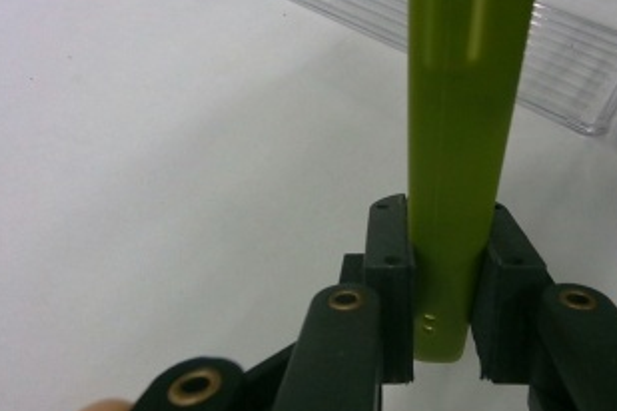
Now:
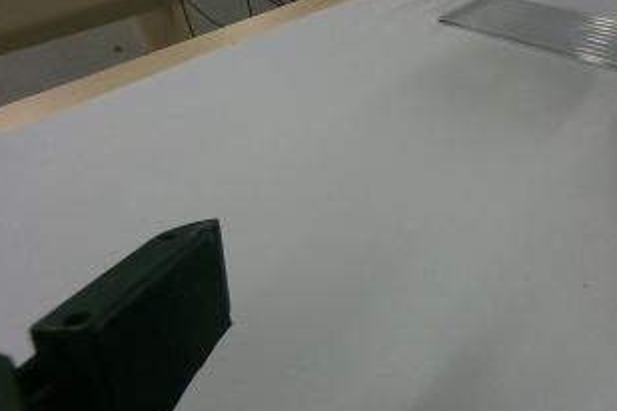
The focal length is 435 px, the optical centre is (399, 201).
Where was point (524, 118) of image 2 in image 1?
[289, 173]
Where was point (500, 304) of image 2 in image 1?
out of view
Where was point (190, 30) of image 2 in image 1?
out of view
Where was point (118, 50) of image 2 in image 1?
out of view
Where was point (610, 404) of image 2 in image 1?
out of view
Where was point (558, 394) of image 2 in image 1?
out of view
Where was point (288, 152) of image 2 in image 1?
out of view
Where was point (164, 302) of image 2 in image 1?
on the gripper
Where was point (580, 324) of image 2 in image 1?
out of view
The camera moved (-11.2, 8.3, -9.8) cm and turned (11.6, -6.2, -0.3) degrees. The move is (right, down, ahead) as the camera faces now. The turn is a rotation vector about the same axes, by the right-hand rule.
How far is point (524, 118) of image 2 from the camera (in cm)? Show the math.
Same point in image 1: (289, 173)
Lens distortion: small
With the camera's turn undone = (289, 173) rotated by (-11.6, 6.2, 0.3) degrees = (337, 261)
Shift in x = 337 - 524 = -187 px
Pixels from centre = 337 - 399 = -62 px
Depth = (focal length × move right - pixels from centre × move ahead) / shift = (435 × (-11.2) - (-62) × (-9.8)) / (-187) = (-4872 - 607.6) / (-187) = -5479.6 / (-187) = 29.3 cm
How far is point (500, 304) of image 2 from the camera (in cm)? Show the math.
Same point in image 1: out of view, so can't triangulate
Estimated depth ≈ 18.9 cm
